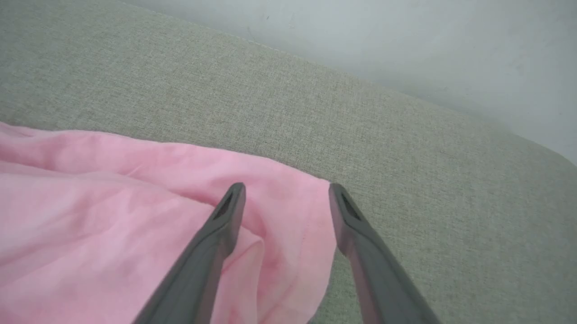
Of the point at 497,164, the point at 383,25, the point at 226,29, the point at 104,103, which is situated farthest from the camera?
the point at 226,29

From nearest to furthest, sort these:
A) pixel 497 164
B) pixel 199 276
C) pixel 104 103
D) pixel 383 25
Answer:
pixel 199 276 < pixel 104 103 < pixel 497 164 < pixel 383 25

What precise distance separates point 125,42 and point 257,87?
12.8 cm

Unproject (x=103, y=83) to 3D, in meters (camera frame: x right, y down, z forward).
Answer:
(-0.147, -0.063, 0.174)

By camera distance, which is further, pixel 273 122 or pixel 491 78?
pixel 491 78

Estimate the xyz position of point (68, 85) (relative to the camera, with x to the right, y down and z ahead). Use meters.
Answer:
(-0.171, -0.059, 0.167)

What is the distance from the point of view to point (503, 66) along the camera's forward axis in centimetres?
26.3

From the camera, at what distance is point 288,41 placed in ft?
1.030

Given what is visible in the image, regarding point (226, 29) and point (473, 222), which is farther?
point (226, 29)

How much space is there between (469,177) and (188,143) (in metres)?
0.254

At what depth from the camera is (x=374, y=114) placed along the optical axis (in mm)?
218

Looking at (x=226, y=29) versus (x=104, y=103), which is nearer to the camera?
(x=104, y=103)

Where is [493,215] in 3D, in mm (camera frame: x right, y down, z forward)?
(189, 50, 197)

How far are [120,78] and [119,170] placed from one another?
0.089 metres

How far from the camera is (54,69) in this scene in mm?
172

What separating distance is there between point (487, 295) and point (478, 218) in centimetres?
6.2

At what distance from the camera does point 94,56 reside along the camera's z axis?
0.185 meters

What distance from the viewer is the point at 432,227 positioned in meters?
0.178

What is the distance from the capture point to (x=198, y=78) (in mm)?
195

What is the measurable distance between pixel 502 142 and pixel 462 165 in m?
0.088

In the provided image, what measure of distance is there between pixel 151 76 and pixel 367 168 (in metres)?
0.199

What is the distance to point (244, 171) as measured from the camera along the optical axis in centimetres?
15.2

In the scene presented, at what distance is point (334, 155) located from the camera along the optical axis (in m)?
0.187
